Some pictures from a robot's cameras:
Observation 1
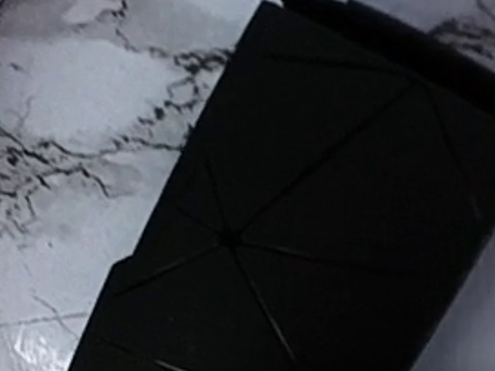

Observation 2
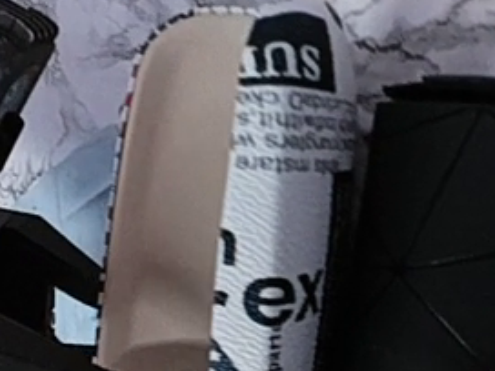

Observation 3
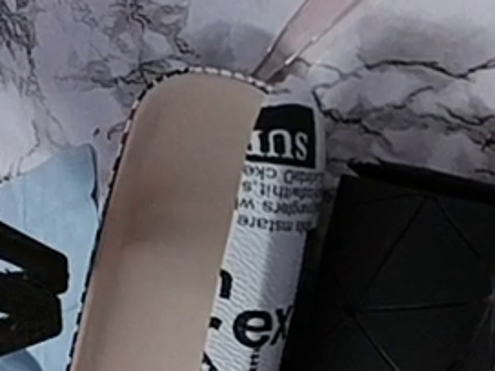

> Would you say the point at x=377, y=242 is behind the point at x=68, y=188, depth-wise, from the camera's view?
no
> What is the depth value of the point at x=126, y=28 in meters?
0.296 m
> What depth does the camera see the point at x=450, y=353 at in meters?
0.147 m
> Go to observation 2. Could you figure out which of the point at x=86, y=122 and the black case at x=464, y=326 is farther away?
the point at x=86, y=122
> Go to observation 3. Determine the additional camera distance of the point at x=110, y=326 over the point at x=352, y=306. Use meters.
0.037 m
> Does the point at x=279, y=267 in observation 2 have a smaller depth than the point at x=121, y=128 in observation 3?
yes
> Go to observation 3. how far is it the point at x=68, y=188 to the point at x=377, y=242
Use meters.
0.188 m
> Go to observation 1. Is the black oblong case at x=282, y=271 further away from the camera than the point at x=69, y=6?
no
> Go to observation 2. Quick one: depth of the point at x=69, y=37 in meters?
0.317 m
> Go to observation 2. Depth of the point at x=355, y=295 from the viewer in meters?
0.128 m
